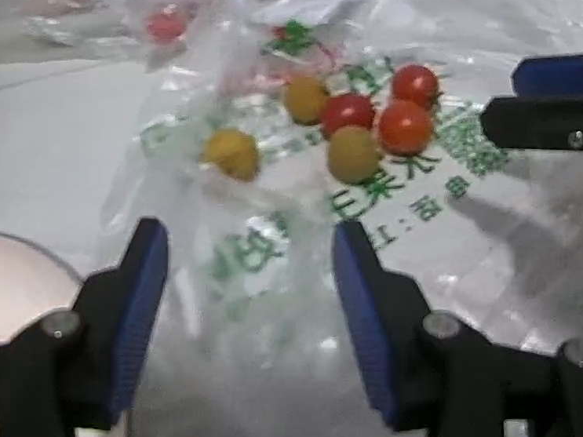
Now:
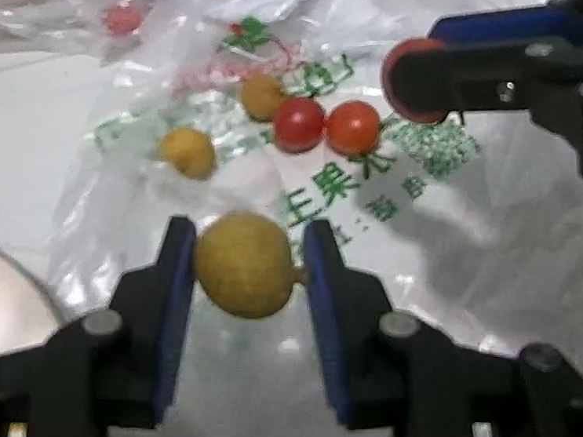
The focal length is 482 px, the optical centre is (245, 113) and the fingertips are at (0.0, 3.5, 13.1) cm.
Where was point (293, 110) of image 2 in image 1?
[337, 113]
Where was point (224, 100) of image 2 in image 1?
[268, 103]
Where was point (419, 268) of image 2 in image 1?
[462, 267]
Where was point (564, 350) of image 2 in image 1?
out of view
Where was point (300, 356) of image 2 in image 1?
[339, 355]
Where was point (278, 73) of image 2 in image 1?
[321, 76]
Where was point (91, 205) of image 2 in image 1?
[137, 206]
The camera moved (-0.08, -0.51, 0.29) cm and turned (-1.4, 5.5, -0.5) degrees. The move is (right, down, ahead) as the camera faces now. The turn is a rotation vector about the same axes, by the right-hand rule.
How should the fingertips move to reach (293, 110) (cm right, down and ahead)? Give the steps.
Match in image 1: (337, 113)
Lens distortion: small
Without the rotation = (337, 113) rotated by (1.4, -5.5, 0.5) degrees = (290, 102)
Parallax in y = 102 − 110 = -8 px, too small to triangulate
Estimated depth ≈ 24.4 cm
Right of the camera = (x − centre x) × depth ÷ focal length = (293 − 245) × 24.4 ÷ 482 = 2.4 cm
Down from the camera = (y − centre y) × depth ÷ focal length = (110 − 113) × 24.4 ÷ 482 = -0.2 cm
Offset = (right, down, depth) − fingertips = (2.4, -0.2, 24.4) − (0.0, 3.5, 13.1) = (2.4, -3.7, 11.3) cm
Between the fingers? no
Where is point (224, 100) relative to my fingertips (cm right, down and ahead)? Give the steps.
Match in image 1: (268, 103)
Lens distortion: small
Without the rotation = (268, 103) rotated by (1.4, -5.5, 0.5) degrees = (222, 91)
Parallax in y = 91 − 100 = -9 px, too small to triangulate
Estimated depth ≈ 27.0 cm
Right of the camera = (x − centre x) × depth ÷ focal length = (224 − 245) × 27.0 ÷ 482 = -1.2 cm
Down from the camera = (y − centre y) × depth ÷ focal length = (100 − 113) × 27.0 ÷ 482 = -0.7 cm
Offset = (right, down, depth) − fingertips = (-1.2, -0.7, 27.0) − (0.0, 3.5, 13.1) = (-1.2, -4.2, 13.9) cm
Between the fingers? no
